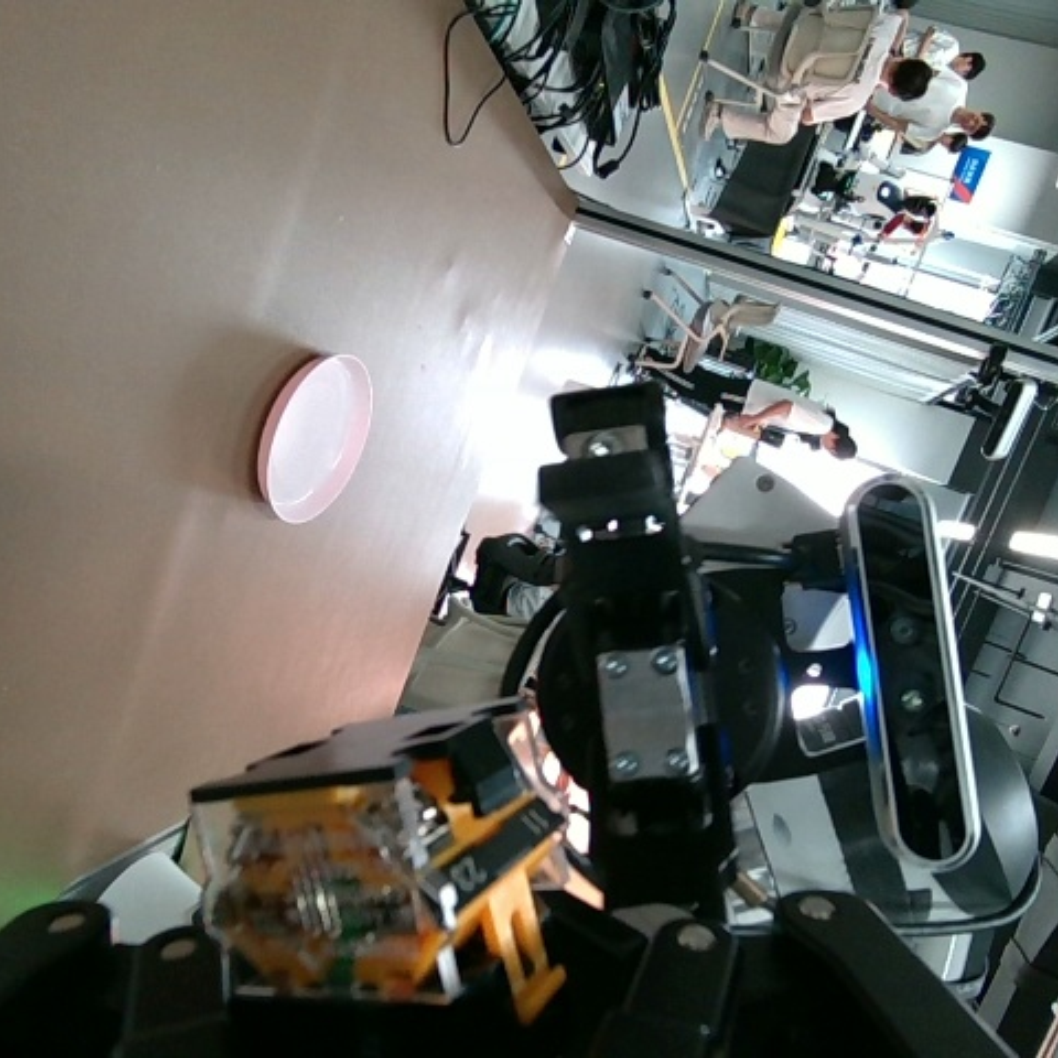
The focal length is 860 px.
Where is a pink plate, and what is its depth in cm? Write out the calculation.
Location: (320, 417)
Opposite edges: (283, 519), (344, 356)
Apparent size = √((344 − 283)² + (519 − 356)²) = 174 px
True size ≈ 18.0 cm
Depth = focal length × true size / apparent size = 860 × 18.0 / 174 = 89.0 cm
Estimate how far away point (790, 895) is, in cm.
10.8
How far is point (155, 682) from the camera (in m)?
0.799
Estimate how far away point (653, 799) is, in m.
0.170
